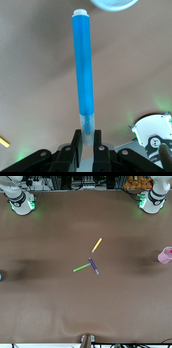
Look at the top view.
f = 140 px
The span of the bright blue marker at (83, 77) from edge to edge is 14 millimetres.
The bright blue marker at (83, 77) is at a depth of 124 millimetres.
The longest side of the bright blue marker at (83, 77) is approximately 134 millimetres.
